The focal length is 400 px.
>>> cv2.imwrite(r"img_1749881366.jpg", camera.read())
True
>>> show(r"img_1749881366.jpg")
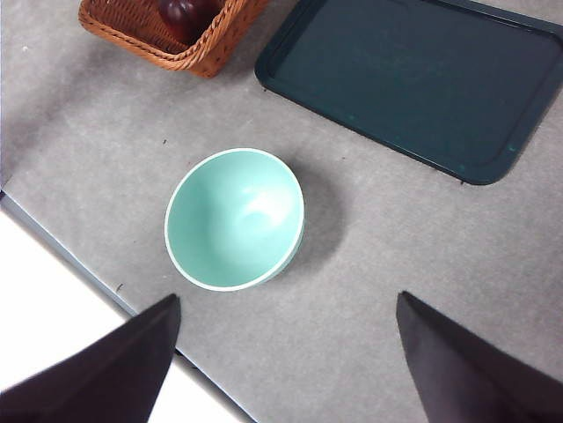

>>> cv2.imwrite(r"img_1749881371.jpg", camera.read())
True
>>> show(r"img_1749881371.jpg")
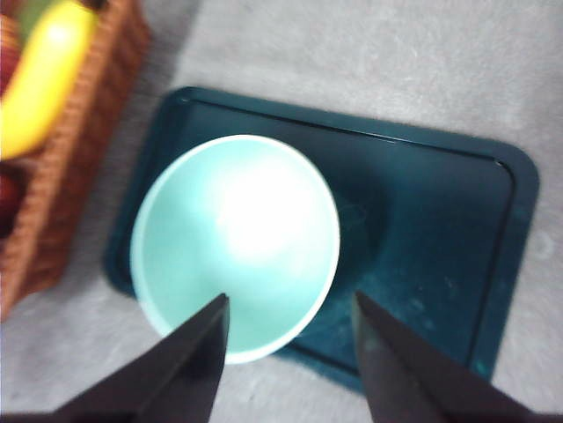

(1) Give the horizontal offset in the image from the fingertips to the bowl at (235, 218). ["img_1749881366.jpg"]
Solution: left by 5.1 centimetres
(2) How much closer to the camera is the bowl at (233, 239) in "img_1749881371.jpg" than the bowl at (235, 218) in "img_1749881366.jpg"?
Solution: 10.3 centimetres
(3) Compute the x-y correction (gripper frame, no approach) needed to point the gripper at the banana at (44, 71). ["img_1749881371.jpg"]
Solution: left by 17.1 centimetres, up by 6.2 centimetres
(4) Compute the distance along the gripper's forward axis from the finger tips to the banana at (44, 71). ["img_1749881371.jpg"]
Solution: 19.0 centimetres
